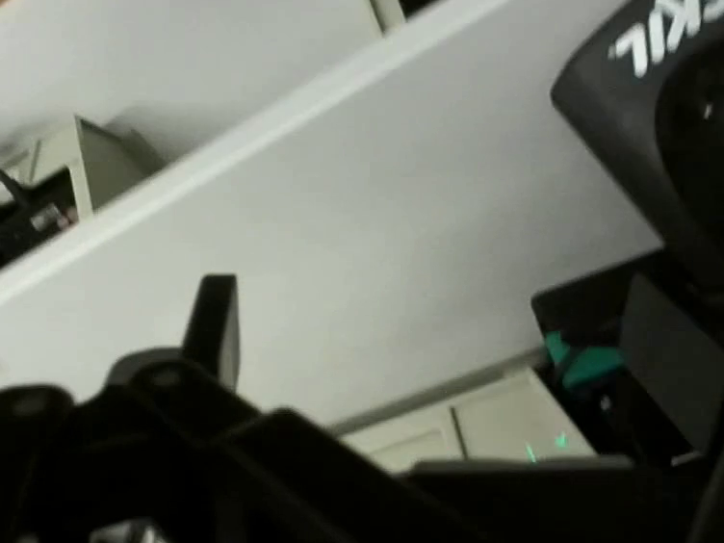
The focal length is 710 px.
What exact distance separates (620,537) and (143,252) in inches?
8.73

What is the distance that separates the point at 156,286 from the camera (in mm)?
285

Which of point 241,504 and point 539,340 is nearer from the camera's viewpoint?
point 241,504

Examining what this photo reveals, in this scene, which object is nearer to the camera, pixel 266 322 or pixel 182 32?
pixel 266 322

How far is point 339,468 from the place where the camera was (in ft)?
0.279

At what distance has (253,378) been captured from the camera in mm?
342

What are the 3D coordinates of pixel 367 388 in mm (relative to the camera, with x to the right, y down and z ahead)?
(2, 60, 361)

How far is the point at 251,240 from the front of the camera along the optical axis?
27.4 cm

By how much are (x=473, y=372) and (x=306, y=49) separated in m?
0.316

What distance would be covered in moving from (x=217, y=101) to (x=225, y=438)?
0.528 m

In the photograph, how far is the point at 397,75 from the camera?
0.232 m

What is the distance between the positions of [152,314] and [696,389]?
8.67 inches

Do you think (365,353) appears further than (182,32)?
No

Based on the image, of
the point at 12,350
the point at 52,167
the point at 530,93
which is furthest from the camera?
the point at 52,167

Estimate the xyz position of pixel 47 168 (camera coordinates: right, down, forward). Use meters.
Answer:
(-0.236, -0.078, 0.519)

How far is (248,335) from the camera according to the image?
12.53 inches

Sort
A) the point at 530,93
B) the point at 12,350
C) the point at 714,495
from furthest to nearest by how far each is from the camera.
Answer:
the point at 12,350, the point at 530,93, the point at 714,495

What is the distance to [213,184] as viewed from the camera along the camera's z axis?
25.2 cm

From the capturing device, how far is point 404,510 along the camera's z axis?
0.249 ft

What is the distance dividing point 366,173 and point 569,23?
83mm

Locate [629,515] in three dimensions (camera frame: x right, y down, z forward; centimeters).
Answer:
(3.2, 3.0, 8.8)

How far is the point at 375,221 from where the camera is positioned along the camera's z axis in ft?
0.912

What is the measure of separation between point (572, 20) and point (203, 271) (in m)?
0.163
